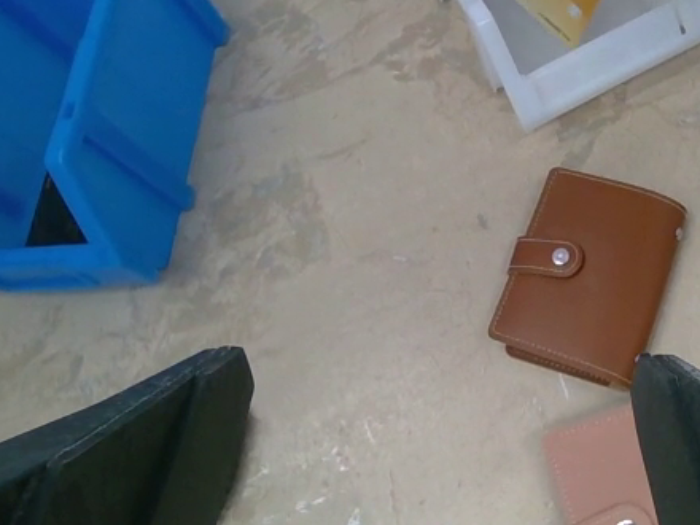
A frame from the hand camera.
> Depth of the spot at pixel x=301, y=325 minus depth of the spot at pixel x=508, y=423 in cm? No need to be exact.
7
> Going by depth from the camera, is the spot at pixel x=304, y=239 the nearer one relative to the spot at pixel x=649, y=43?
no
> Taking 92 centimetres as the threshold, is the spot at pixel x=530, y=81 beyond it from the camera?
no
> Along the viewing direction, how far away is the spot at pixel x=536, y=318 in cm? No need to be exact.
35
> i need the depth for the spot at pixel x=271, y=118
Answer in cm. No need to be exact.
49
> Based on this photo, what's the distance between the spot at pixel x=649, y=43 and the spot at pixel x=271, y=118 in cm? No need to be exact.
26
